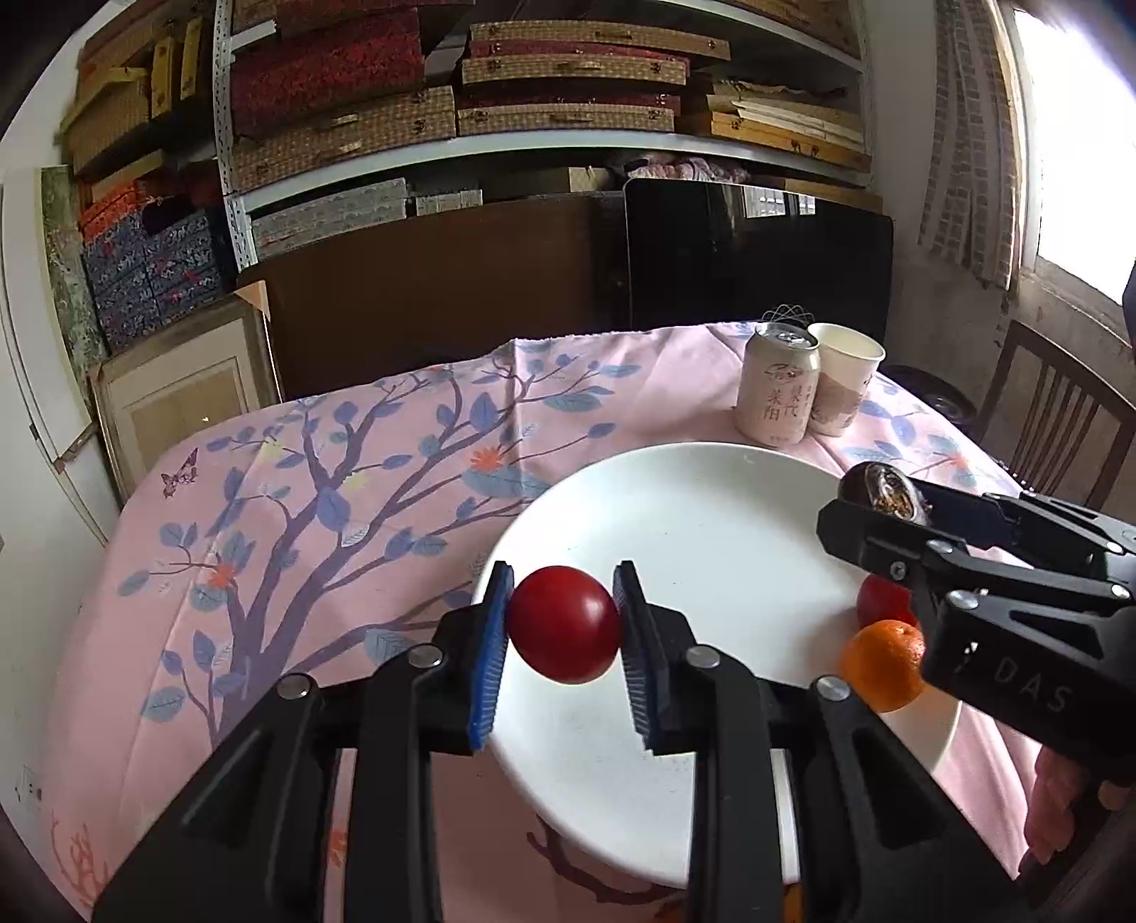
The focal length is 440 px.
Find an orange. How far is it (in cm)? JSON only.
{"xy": [881, 658], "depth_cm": 13.9}
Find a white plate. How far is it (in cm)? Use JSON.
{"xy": [716, 527], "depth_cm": 26.0}
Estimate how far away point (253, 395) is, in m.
0.834
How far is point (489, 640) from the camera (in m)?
0.083
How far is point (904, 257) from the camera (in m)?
1.007
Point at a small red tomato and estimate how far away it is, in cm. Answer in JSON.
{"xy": [561, 620], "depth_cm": 9.7}
